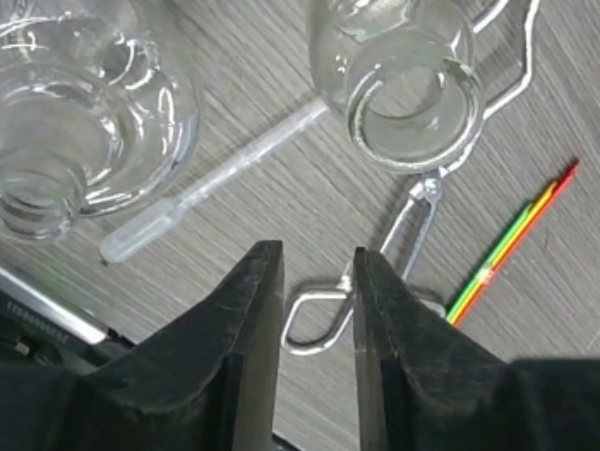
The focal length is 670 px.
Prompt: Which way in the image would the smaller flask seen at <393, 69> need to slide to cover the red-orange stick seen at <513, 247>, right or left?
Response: Right.

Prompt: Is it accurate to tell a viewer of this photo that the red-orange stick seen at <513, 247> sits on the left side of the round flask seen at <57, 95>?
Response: No.

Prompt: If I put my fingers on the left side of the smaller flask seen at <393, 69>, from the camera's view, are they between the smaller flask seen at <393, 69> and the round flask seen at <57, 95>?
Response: Yes.

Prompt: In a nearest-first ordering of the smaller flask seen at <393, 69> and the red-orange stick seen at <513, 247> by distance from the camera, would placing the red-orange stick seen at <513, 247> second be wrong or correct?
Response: Correct.

